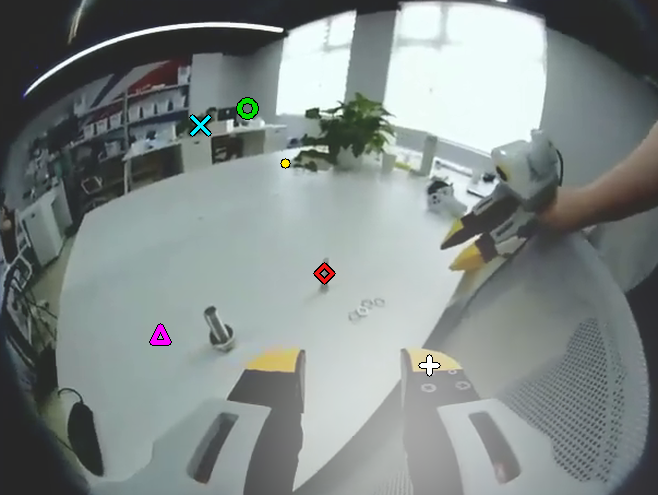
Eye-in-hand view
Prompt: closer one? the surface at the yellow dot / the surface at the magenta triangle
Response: the surface at the magenta triangle

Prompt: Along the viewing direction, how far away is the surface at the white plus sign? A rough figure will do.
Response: 8 cm

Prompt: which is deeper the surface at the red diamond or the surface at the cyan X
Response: the surface at the cyan X

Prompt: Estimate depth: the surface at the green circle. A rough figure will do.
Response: 421 cm

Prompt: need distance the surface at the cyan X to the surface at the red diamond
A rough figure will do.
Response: 336 cm

